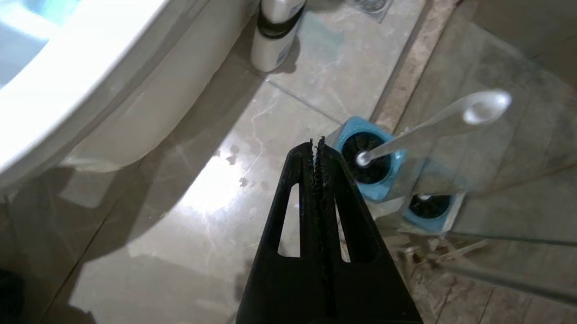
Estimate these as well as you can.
Question: Of the surface at (205, 54) and the surface at (480, 73), which has the smaller depth? Format: JSON
Answer: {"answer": "surface at (205, 54)"}

Question: Is it the surface at (450, 64) or the surface at (45, 318) that's farther from the camera? Format: JSON
Answer: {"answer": "surface at (450, 64)"}

Question: So how far away from us is the surface at (186, 180) in this picture (cm)? Format: JSON
Answer: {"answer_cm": 62.5}

Question: Would you say the surface at (288, 136) sits under 100 cm away from the camera? Format: JSON
Answer: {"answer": true}

Question: what is distance between the surface at (480, 73) and the surface at (205, 54)
(in cm) Format: JSON
Answer: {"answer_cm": 57.5}

Question: Give me the range from the camera to the surface at (152, 135). (in cm) Format: JSON
Answer: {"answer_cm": 59.0}

